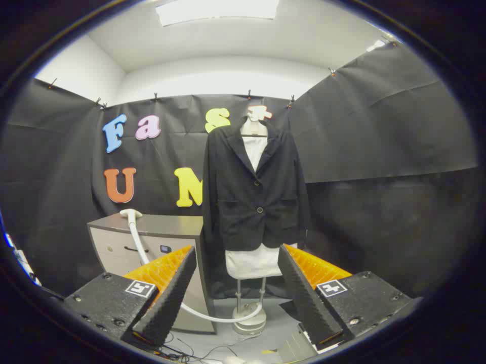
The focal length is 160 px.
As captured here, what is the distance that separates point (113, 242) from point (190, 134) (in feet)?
3.15

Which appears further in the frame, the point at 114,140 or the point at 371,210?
the point at 114,140

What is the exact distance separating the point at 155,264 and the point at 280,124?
4.407 feet

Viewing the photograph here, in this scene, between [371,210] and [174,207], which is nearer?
[371,210]

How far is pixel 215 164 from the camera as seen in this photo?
0.69 m

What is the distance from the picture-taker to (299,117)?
1.05 metres

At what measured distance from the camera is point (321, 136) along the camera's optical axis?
0.87 m

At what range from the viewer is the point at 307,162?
991 mm

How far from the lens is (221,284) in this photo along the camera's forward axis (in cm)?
110.3

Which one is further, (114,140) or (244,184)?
(114,140)

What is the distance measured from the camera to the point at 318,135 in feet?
2.95

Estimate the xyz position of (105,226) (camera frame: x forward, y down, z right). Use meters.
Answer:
(0.465, 0.209, -0.567)

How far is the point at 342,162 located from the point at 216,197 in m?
0.66

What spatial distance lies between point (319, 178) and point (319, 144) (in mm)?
236

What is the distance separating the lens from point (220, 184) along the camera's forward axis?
675 millimetres

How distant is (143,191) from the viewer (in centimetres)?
104.3

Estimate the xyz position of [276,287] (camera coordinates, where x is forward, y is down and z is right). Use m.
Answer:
(1.178, 1.109, 0.313)
